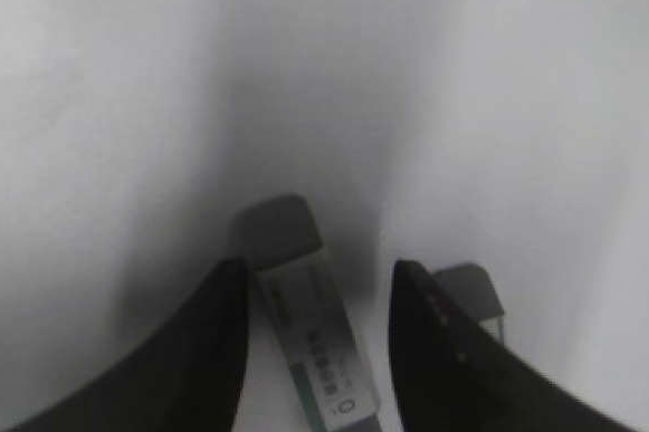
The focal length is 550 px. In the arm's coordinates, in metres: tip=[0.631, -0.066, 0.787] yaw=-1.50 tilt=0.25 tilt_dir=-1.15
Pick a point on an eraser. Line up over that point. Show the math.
Eraser: at (313, 335)
Spot straight below the gripper: (317, 299)
Gap right in the picture: about -0.001 m
Gap up in the picture: about -0.007 m
Picture right, in the arm's axes = (cos(yaw), sin(yaw)) = (cos(-1.50), sin(-1.50)) = (0.071, -0.997)
Picture up, in the arm's axes = (-sin(yaw), cos(yaw)) = (0.997, 0.071)
Move = gap right * picture right + gap up * picture up = -0.001 * (0.071, -0.997) + (-0.007) * (0.997, 0.071) = (-0.007, 0.001) m
Target = tip + move = (0.631, -0.066) + (-0.007, 0.001) = (0.624, -0.065) m
Distance to move = sqrt((-0.007)^2 + 0.001^2) = 0.007 m
Already lined up (within 0.02 m)? 0.007 < 0.02, so yes
